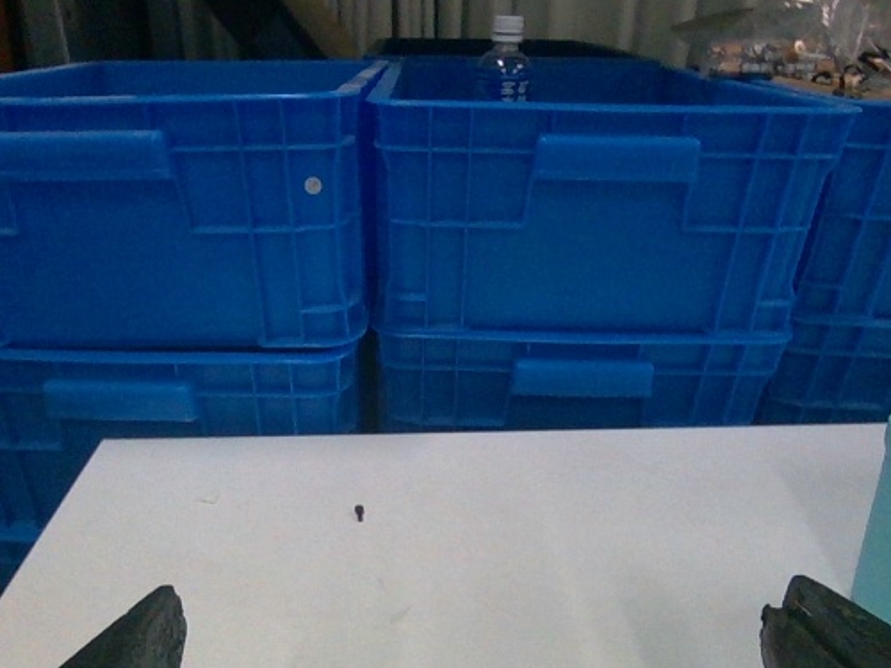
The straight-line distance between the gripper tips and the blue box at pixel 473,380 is 0.45 m.
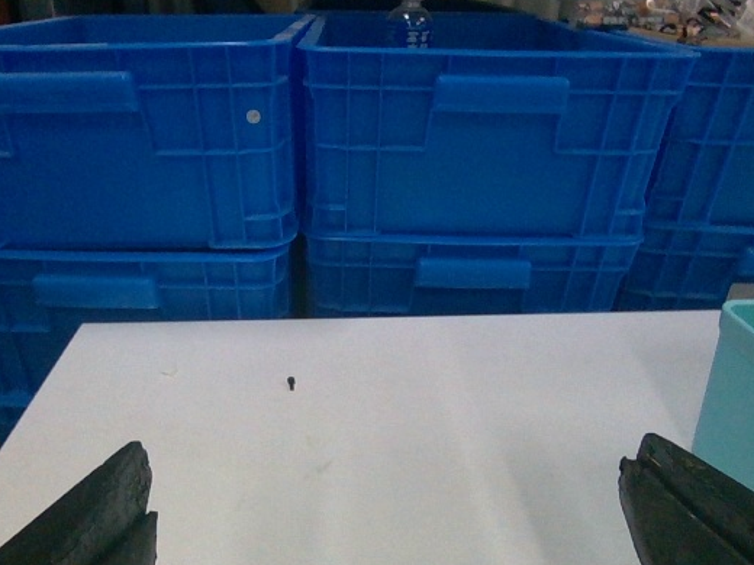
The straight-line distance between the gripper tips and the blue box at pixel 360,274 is 0.45 m.
